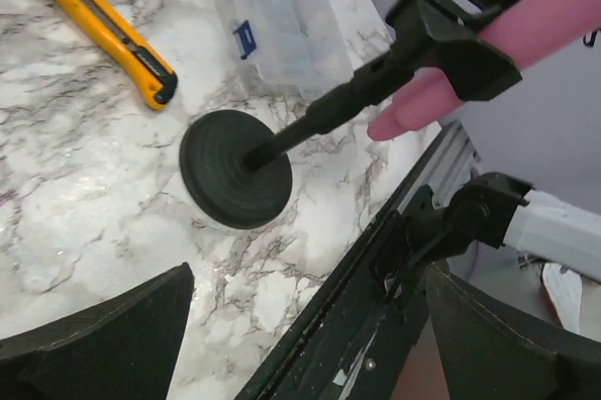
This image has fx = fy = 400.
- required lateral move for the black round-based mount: left
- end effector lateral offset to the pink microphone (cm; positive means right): +12.2
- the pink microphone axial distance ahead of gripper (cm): 12.2
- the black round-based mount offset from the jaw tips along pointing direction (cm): 15.3
